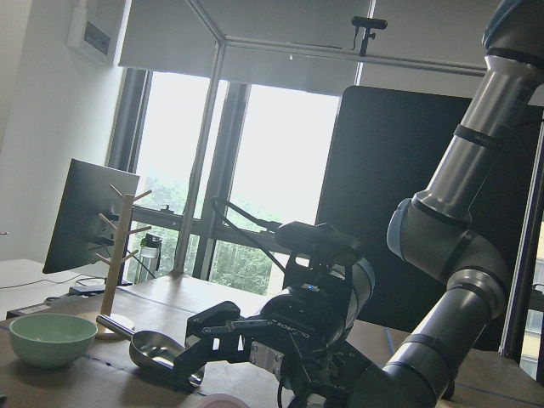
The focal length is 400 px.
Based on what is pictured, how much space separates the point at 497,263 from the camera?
611mm

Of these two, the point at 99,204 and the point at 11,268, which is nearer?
the point at 99,204

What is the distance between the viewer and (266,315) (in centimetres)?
35.8

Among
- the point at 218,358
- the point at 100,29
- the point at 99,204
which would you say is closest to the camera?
the point at 218,358

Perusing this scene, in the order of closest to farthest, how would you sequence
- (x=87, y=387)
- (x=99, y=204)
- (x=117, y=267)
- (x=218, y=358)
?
(x=218, y=358) < (x=87, y=387) < (x=117, y=267) < (x=99, y=204)

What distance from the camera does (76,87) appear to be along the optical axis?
107.25 inches

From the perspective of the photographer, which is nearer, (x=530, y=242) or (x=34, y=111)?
(x=530, y=242)

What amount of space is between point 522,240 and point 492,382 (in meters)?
0.586

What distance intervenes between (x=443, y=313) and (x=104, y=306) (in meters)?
0.679

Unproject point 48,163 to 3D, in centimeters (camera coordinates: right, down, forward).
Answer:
(-148.4, -28.3, 261.2)

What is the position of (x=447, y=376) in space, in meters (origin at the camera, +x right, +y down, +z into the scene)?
(0.208, 0.202, 0.469)

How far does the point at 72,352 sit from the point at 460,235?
2.174 feet

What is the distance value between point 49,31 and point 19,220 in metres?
1.180

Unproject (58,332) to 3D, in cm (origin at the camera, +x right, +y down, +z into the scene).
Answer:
(-38.2, 22.6, 70.4)

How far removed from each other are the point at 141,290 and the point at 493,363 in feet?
3.559

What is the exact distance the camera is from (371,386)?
16.25 inches

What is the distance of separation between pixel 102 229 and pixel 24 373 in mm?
730

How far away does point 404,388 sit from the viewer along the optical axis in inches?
16.87

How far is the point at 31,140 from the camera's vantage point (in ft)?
8.010

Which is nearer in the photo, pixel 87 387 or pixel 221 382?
pixel 87 387

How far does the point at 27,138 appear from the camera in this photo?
2.417 m

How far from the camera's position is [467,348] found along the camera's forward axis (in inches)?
20.09

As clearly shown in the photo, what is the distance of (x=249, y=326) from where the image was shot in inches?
13.49
